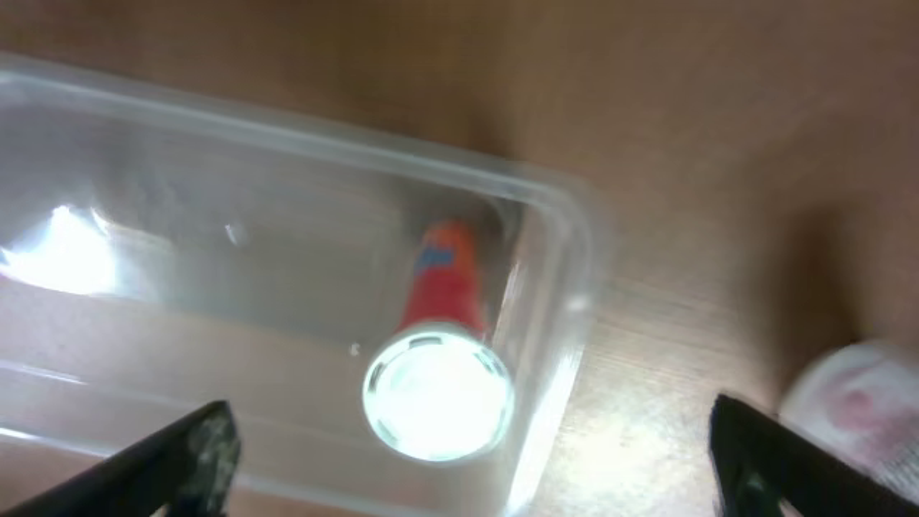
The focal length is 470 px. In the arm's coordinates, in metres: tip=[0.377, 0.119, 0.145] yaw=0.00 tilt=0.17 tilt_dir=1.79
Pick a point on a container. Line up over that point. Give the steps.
Container: pixel (216, 221)
Where the gripper would land: (467, 266)
Offset right in the picture ~ -0.135 m
Offset up in the picture ~ 0.012 m
Picture right, in the arm's axes = (cos(yaw), sin(yaw)) = (cos(0.00), sin(0.00)) = (1.000, 0.000)
Picture up, in the arm's axes = (-sin(yaw), cos(yaw)) = (0.000, 1.000)
Move = offset right * picture right + offset up * picture up = -0.135 * (1.000, 0.000) + 0.012 * (0.000, 1.000) = (-0.135, 0.012) m
Goal = tip + move = (0.377, 0.119) + (-0.135, 0.012) = (0.242, 0.131) m
Length of the move = sqrt((-0.135)**2 + 0.012**2) = 0.136 m
Lined up before moving (within 0.02 m)? 0.136 >= 0.02, so no
